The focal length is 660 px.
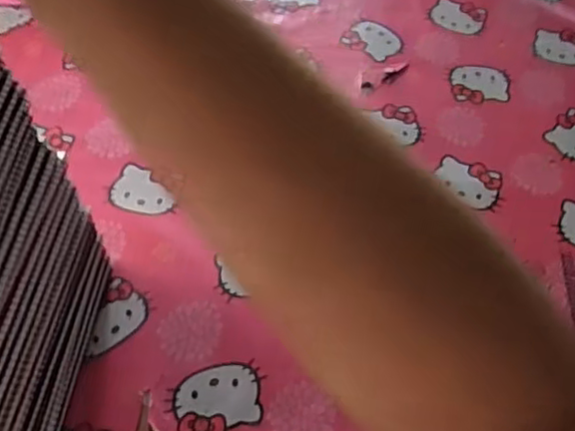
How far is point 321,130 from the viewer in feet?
0.677

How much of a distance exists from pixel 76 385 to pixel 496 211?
47.5cm

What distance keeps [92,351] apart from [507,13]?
2.362ft

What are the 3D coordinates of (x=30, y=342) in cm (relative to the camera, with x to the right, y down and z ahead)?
(-20.7, 10.5, 54.9)

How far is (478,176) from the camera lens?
76.4cm

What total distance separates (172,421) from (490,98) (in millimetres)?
559

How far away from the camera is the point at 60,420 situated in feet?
1.944

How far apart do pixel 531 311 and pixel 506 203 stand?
0.561 meters

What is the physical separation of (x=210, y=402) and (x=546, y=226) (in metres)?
0.410

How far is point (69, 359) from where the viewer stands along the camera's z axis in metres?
0.609

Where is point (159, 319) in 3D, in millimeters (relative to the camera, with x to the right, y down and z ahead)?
(-127, 106, 667)

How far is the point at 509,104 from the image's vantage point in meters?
0.836

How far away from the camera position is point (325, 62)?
34.81 inches

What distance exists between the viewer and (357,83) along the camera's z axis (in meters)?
0.857

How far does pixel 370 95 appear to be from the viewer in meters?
0.846

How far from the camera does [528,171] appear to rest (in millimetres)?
764

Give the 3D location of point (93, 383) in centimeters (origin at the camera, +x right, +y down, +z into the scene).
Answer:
(-18.1, 16.0, 62.5)

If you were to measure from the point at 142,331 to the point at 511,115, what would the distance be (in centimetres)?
51.9
